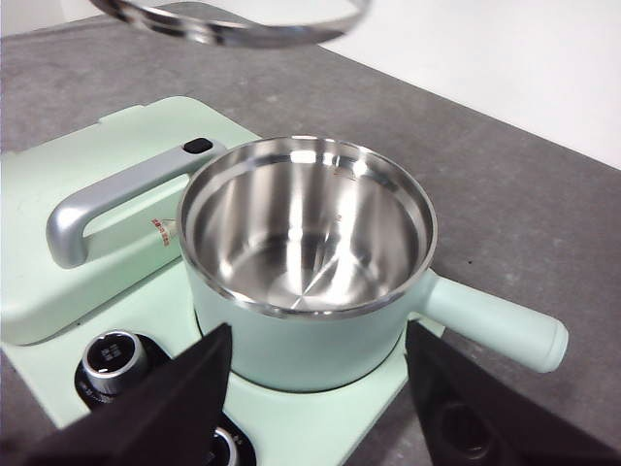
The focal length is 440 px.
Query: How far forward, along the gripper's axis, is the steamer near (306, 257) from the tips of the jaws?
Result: approx. 21.0 cm
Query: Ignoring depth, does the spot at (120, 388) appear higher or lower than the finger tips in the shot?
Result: lower
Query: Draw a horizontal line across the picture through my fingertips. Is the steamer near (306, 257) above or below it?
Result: above
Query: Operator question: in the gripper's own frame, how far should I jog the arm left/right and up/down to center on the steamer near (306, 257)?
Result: 1.0 cm to the left; 7.2 cm down
